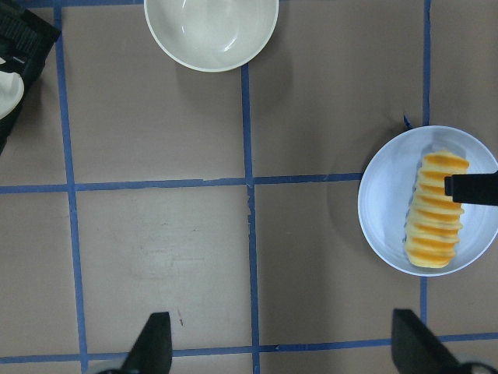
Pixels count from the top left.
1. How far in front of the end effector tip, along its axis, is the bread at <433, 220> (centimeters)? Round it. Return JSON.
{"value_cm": 30}
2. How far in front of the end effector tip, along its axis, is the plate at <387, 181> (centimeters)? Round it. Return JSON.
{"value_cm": 34}
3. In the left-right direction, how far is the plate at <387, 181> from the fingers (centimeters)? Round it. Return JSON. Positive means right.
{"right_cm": 17}
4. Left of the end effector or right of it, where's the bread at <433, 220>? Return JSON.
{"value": "right"}
